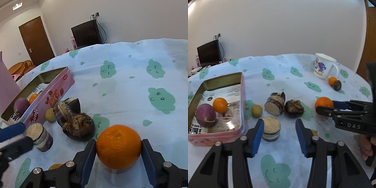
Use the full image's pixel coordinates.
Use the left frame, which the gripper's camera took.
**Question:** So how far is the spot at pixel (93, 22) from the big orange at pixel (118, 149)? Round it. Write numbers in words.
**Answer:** seventy-one inches

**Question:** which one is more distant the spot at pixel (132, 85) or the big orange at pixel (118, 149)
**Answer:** the spot at pixel (132, 85)

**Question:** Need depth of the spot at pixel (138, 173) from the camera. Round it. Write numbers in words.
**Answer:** four inches

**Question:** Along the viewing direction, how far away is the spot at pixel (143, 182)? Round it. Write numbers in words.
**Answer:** three inches

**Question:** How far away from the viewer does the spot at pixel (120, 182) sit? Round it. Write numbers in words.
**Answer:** four inches

